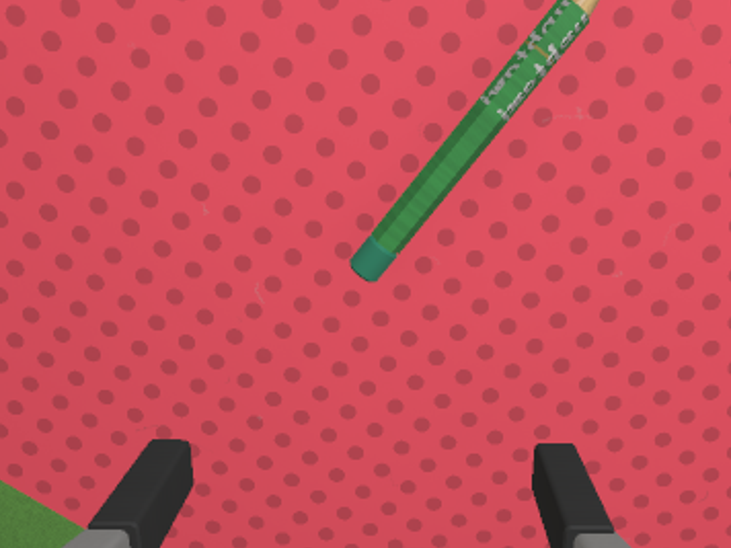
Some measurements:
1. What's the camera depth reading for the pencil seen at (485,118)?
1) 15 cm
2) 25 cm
1
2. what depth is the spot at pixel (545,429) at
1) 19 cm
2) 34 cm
1
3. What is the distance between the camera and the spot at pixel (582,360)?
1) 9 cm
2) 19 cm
2
